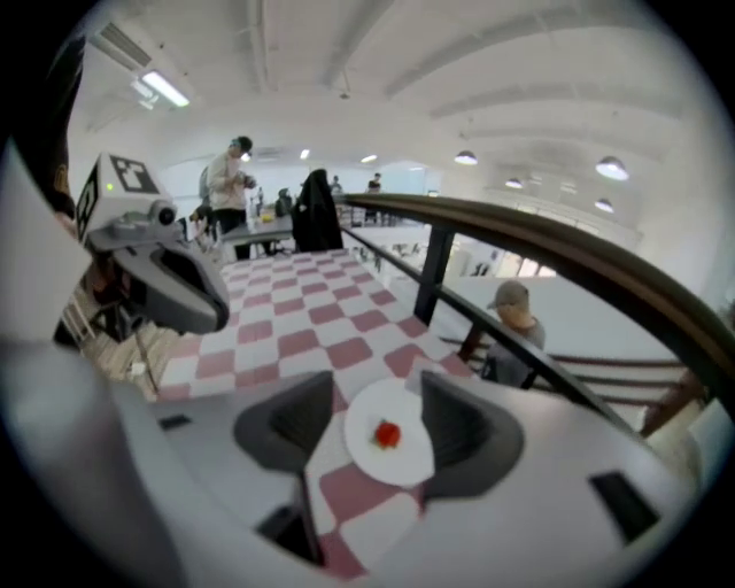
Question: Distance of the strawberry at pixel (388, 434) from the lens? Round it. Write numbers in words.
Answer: nineteen centimetres

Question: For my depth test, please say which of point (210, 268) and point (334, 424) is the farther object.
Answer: point (334, 424)

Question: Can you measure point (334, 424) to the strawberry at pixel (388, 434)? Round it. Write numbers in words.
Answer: eight centimetres

